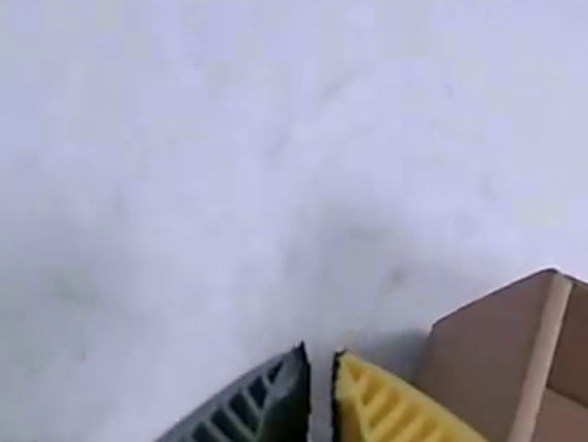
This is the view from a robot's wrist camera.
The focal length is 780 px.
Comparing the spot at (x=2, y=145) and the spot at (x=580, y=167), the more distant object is the spot at (x=580, y=167).
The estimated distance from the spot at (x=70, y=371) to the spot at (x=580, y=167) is 16.2 cm.
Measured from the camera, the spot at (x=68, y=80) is 19.9 cm away.
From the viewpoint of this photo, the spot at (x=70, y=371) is 17.3 cm away.
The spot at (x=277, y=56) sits 22.2 cm from the camera.
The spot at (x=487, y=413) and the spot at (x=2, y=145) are 12.3 cm apart.
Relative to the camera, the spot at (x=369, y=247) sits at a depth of 20.7 cm.
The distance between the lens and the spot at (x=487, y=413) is 14.5 cm.
